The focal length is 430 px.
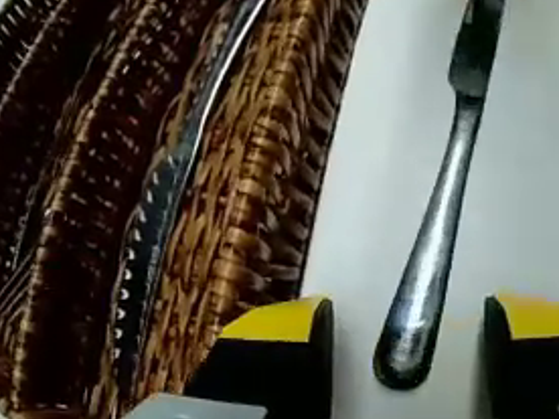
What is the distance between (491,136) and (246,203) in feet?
0.328

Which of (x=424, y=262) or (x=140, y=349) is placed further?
(x=140, y=349)

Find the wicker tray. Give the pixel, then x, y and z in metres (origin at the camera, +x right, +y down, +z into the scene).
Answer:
[282,128], at (0.001, -0.025, 0.133)

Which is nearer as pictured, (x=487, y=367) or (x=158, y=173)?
(x=487, y=367)

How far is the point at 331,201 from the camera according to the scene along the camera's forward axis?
16.5 centimetres

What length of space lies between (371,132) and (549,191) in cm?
7.5

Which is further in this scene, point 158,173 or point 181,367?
point 158,173

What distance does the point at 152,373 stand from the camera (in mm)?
163

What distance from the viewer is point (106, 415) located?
16.2 centimetres

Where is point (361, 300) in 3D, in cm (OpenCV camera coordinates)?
(2.8, 3.3, 14.9)

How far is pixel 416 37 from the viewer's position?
6.95 inches

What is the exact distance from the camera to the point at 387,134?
16.6 cm

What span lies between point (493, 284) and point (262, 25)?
0.530 ft

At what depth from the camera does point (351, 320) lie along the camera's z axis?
0.148 m

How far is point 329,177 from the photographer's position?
0.169 metres

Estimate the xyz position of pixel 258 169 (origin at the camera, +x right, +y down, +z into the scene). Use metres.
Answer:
(-0.006, -0.011, 0.122)

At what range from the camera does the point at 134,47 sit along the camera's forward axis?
17.4 centimetres

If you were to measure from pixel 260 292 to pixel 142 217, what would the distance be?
0.082 meters

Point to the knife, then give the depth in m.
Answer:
(444, 189), 0.151 m
